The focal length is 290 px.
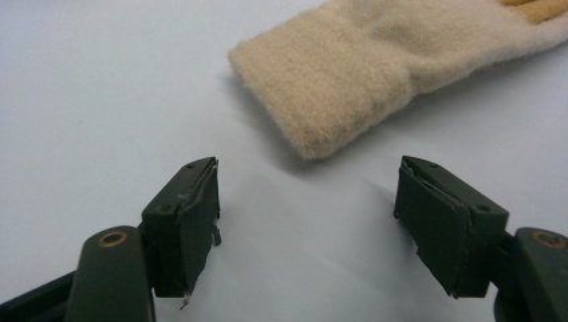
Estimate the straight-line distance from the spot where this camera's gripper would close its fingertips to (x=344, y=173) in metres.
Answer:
0.016

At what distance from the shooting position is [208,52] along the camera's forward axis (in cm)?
15.7

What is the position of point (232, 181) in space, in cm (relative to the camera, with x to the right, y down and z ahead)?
(-2.0, 0.8, 11.4)

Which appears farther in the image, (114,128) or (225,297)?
(114,128)

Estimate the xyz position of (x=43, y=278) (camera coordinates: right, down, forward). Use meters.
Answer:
(-0.081, 0.040, 0.098)

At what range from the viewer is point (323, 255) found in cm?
9.8

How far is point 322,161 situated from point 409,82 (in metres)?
0.043

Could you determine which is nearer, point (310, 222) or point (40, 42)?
point (310, 222)

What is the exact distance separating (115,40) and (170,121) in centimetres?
7.7

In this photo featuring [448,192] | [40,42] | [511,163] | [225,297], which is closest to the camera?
[448,192]

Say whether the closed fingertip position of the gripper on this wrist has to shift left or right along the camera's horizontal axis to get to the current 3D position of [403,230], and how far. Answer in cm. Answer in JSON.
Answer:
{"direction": "right", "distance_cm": 3.4}

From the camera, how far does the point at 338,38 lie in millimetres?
120

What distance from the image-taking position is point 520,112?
12.7 cm

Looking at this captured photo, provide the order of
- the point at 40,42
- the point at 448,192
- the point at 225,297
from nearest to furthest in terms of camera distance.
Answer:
the point at 448,192, the point at 225,297, the point at 40,42

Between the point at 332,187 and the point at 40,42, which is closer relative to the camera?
the point at 332,187

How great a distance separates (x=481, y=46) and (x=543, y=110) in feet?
0.180

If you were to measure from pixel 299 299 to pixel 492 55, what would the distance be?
11.5cm

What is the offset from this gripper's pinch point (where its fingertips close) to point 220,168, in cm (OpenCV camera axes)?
(-3.4, -0.3, 0.5)

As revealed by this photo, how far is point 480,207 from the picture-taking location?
62 millimetres

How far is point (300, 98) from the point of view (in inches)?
4.31

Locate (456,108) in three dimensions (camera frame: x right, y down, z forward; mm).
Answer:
(77, -23, 129)

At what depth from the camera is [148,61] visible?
15.6cm

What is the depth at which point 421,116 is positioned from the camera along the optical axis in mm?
128

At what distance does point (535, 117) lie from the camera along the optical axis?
0.125m

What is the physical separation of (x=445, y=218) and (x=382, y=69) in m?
0.062

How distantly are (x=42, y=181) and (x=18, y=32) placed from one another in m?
0.119

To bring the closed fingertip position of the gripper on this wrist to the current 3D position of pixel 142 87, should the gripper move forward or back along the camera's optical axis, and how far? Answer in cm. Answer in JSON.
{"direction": "forward", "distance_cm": 3.2}
